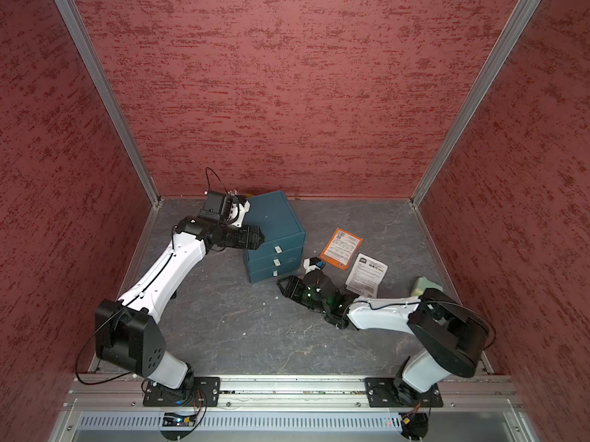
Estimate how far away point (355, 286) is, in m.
0.965
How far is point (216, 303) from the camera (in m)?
0.923
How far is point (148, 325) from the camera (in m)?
0.416
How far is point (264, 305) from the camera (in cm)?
91.9
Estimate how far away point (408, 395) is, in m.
0.649
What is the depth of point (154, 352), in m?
0.453
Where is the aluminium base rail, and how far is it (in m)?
(238, 394), 0.766 m
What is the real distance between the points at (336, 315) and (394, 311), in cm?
17.2
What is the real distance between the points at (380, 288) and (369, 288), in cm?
4.1
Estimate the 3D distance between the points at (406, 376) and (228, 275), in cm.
61.6
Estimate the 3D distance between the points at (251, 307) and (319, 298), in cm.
30.2
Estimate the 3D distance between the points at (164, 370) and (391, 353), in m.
0.649
